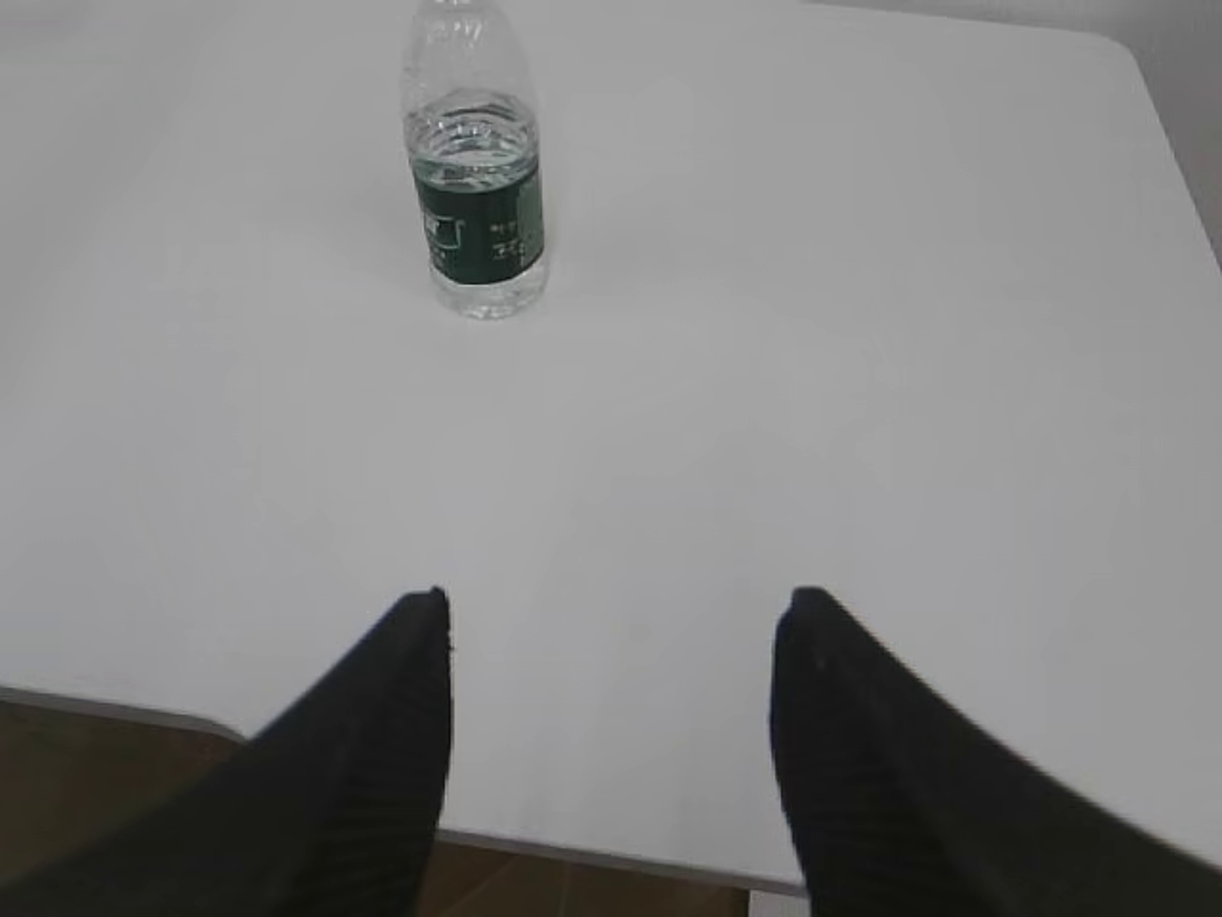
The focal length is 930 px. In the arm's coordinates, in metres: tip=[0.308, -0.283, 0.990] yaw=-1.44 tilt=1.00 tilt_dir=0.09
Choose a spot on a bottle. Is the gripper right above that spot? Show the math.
Bottle: at (474, 182)
Where the gripper would land: (554, 879)
Error right in the picture ≈ -0.040 m
Error up in the picture ≈ 0.264 m
Picture right, in the arm's axes = (cos(yaw), sin(yaw)) = (cos(-1.44), sin(-1.44)) = (0.130, -0.991)
Picture up, in the arm's axes = (-sin(yaw), cos(yaw)) = (0.991, 0.130)
Move = error right × picture right + error up × picture up = -0.040 × (0.130, -0.991) + 0.264 × (0.991, 0.130) = (0.256, 0.074) m
Target = tip + move = (0.308, -0.283) + (0.256, 0.074) = (0.564, -0.209) m
Distance to move = √(0.256² + 0.074²) = 0.266 m
Lined up (within 0.02 m)? 0.266 ≥ 0.02, so no
